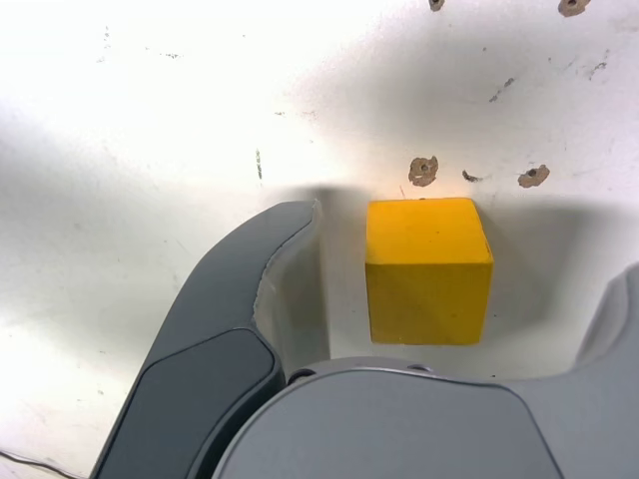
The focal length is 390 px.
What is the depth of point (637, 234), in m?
0.148
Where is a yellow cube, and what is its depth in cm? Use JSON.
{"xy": [429, 258], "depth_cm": 12.1}
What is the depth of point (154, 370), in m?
0.070
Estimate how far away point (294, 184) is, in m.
0.158
